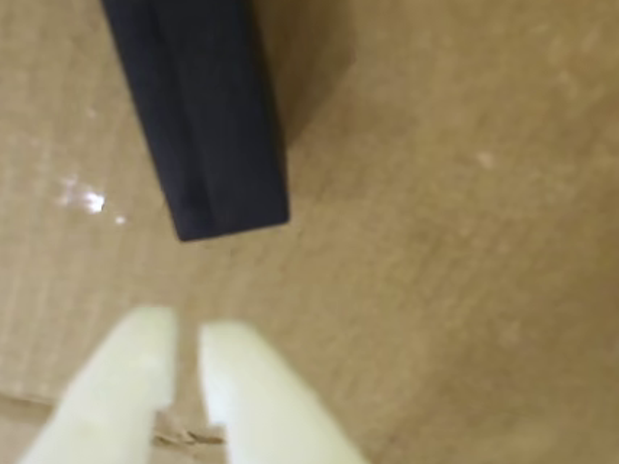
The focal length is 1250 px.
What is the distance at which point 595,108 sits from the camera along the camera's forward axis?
0.163 metres

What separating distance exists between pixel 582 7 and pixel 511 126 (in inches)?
0.76

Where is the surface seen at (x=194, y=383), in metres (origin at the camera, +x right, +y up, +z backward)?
(-0.017, -0.023, -0.191)

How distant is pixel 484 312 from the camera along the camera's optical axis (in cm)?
18.5

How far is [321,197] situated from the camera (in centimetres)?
16.9

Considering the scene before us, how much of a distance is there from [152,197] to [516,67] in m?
0.052

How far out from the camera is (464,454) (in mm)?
206

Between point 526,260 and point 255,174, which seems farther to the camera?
point 526,260

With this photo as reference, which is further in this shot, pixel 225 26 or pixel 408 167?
pixel 408 167

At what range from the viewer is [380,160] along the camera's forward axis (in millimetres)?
166

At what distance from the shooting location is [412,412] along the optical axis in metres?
0.198

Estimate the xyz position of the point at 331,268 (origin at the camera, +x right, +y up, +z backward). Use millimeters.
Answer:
(3, -5, -177)

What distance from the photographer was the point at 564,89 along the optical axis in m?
0.161

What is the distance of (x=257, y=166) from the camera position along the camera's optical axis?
0.141m

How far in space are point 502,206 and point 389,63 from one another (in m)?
0.029

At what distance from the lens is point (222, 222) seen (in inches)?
5.74

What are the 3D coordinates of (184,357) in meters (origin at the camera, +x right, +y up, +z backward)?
(-0.019, -0.019, -0.187)

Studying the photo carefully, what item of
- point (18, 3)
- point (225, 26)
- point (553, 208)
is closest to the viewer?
point (225, 26)

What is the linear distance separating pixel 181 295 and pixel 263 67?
0.160 ft

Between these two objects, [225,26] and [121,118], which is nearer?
[225,26]

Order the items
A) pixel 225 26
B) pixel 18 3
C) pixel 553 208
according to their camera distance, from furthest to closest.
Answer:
pixel 553 208
pixel 18 3
pixel 225 26

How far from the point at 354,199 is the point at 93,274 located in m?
0.039
